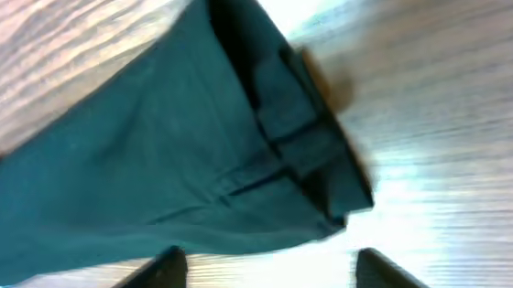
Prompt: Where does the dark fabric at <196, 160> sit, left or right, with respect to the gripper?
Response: I'd say left.

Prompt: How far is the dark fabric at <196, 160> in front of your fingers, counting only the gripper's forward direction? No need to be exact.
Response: 9 cm or so.

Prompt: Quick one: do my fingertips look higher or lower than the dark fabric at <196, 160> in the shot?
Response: In the shot, the fingertips appear lower than the dark fabric at <196, 160>.

